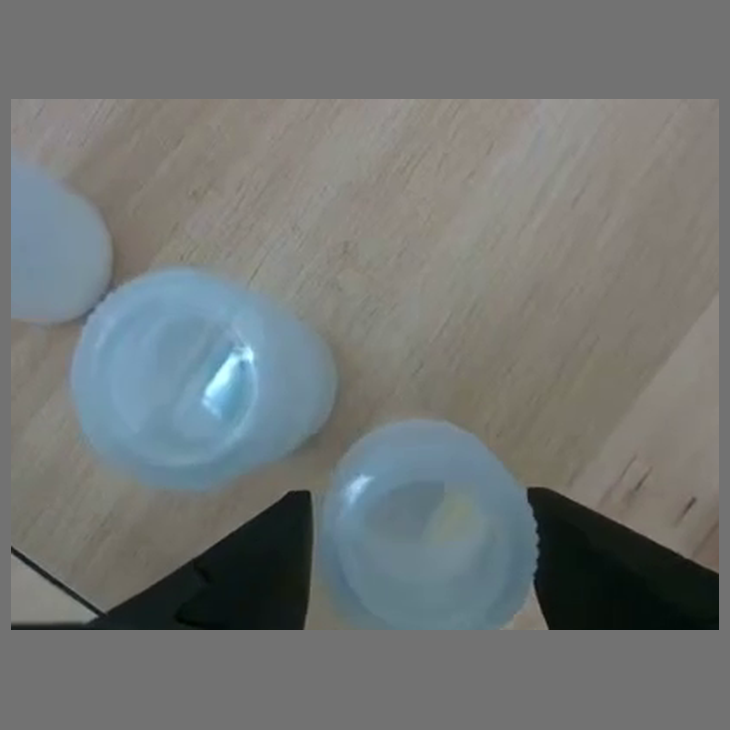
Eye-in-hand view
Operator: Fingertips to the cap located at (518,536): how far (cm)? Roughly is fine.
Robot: approx. 2 centimeters
